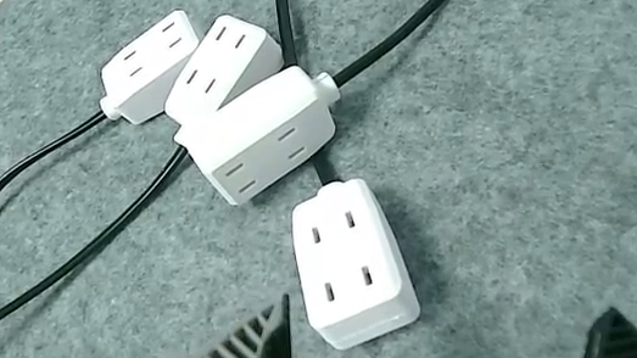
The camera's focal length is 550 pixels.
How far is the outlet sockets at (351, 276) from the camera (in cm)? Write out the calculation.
Real size: about 4.8 cm
Opposite edges: (319, 188), (373, 337)
Size in the image = sqrt((373 - 319)^2 + (337 - 188)^2) = 158 px
Distance = focal length * real size / size in the image = 550 * 4.8 / 158 = 16.7 cm
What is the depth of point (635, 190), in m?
0.156
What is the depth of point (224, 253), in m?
0.197
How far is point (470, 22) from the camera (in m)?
0.200
